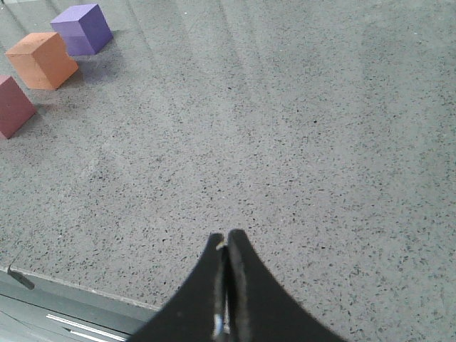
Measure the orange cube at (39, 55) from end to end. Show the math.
True span ~ 8.9 cm
Edge pixels: (26, 35), (60, 86)
Apparent span = sqrt((60 - 26)**2 + (86 - 35)**2) = 61 px
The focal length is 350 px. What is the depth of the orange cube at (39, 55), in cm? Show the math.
Distance from the camera = focal length * true span / apparent span = 350 * 8.9 / 61 = 51.1 cm
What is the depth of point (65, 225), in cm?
33.9
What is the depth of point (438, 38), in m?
0.41
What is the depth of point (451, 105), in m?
0.34
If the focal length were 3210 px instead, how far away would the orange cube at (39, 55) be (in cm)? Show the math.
Distance from the camera = focal length * true span / apparent span = 3210 * 8.9 / 61 = 468.3 cm
